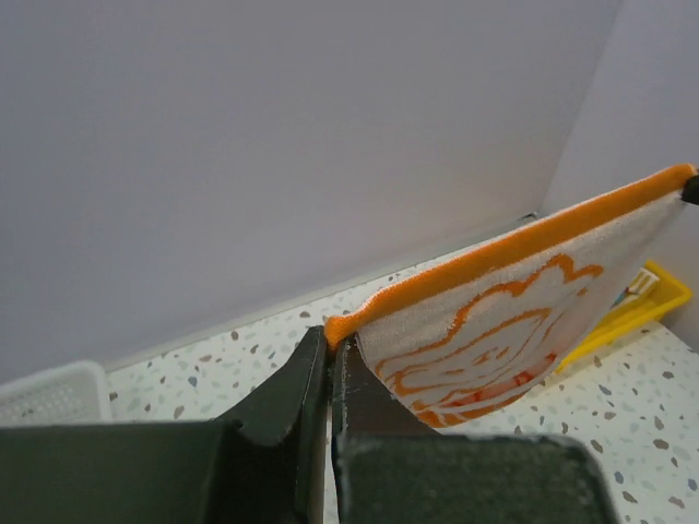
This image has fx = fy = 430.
Is the distance from the camera to the point at x=281, y=135 greater than the distance to the point at x=387, y=356?
=> Yes.
Which one's further back, the point at x=52, y=37 or the point at x=524, y=181?
=> The point at x=524, y=181.
Which one is farther, camera-wise: the point at x=553, y=60 or the point at x=646, y=487?
=> The point at x=553, y=60.
How far off is the point at x=647, y=427 from whoever took this picture?
=> 64.5 cm.
What's the 3D distance the point at x=524, y=181 to the point at x=646, y=487?
=> 60.4 cm.
What distance is there between the point at x=647, y=427 and the point at x=52, y=37?
=> 90.7 cm.
